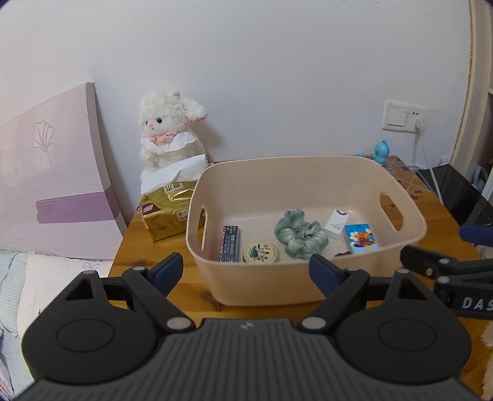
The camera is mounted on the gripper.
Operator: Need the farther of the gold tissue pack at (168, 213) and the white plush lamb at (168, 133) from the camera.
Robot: The white plush lamb.
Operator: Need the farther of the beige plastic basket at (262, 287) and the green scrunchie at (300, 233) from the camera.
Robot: The green scrunchie.
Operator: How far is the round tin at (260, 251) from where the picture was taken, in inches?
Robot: 14 in.
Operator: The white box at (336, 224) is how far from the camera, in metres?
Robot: 0.39 m.
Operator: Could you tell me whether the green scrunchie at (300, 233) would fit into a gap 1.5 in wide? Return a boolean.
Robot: False
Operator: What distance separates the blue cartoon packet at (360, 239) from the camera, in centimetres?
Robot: 35 cm.
